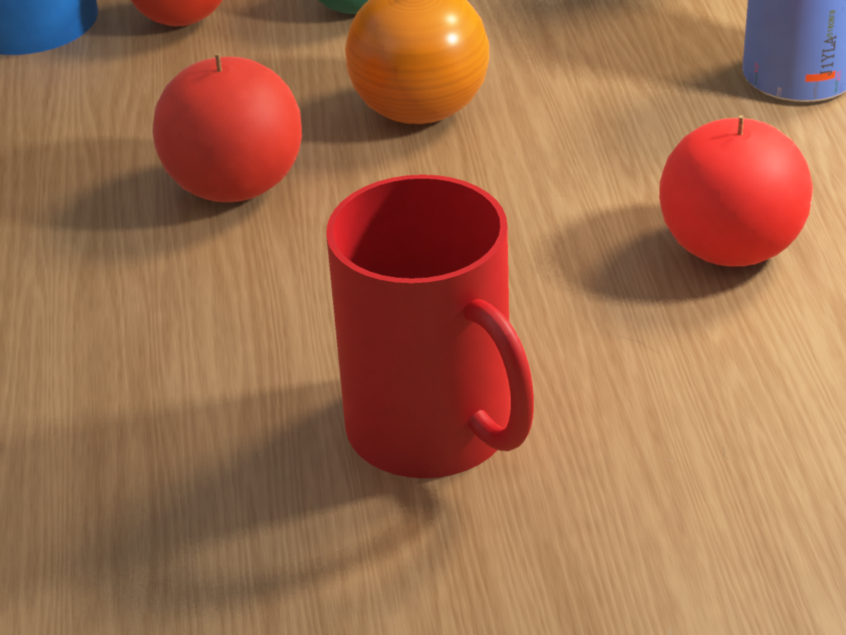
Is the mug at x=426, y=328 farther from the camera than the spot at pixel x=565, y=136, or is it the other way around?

The spot at pixel x=565, y=136.

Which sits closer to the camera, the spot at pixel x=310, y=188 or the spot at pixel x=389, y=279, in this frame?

The spot at pixel x=389, y=279.

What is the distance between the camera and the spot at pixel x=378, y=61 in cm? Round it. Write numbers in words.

Ninety-nine centimetres.

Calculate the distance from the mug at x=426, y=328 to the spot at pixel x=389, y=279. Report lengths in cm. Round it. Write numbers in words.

Three centimetres.

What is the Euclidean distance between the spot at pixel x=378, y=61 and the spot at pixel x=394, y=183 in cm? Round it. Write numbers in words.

Twenty-one centimetres.

